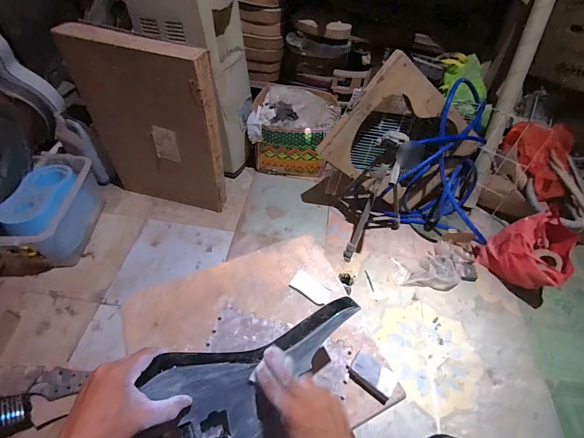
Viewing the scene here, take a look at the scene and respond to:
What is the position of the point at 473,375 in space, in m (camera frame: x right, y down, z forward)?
(0.617, 0.534, 1.037)

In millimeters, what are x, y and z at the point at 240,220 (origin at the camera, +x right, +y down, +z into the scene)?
(-231, 9, 1366)

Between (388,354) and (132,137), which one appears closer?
(388,354)

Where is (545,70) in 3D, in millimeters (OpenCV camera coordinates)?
(1201, -707, 1444)

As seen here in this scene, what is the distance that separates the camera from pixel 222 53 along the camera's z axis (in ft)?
4.033

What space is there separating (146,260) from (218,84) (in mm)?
739

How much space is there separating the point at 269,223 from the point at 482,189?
3.237 ft

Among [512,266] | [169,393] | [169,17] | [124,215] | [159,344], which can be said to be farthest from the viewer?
[124,215]

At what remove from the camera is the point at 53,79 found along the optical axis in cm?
162.5

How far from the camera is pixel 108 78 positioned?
1.212 m

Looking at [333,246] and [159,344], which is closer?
[159,344]

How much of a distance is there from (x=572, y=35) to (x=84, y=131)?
6.852ft

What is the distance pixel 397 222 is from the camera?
1344mm

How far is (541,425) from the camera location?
0.952m

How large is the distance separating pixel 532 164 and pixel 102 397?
5.249 ft

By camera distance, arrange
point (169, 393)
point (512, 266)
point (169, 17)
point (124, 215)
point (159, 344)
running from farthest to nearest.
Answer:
point (124, 215) > point (512, 266) > point (169, 17) > point (159, 344) > point (169, 393)

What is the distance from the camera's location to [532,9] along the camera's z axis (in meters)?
1.106

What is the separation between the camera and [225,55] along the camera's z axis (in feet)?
4.086

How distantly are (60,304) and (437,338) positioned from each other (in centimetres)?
134.8

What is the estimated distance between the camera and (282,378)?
0.436 m

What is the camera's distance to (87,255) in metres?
1.209

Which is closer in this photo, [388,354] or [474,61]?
[388,354]

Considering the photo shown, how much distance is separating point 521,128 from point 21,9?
7.315ft
